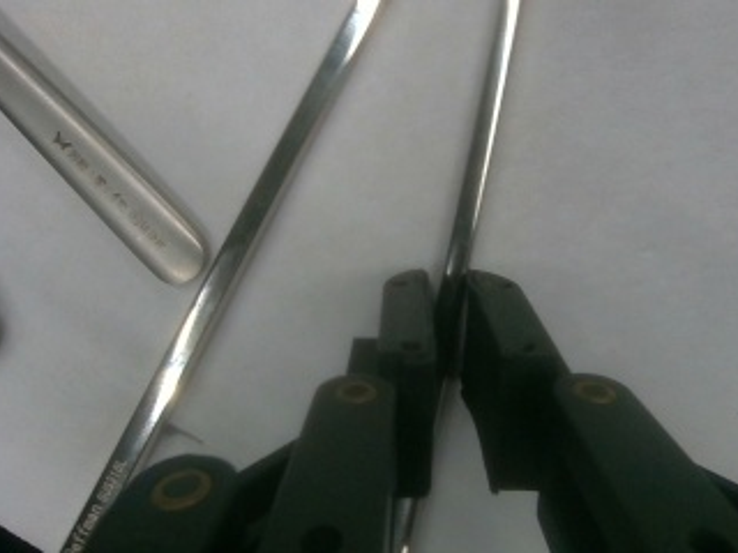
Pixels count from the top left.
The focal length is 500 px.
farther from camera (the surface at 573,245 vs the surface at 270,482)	The surface at 573,245.
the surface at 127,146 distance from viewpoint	10.8 centimetres.
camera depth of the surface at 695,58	9.6 centimetres.
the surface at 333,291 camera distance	11.0 centimetres.
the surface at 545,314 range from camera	10.7 centimetres.
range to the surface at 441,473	11.5 centimetres.
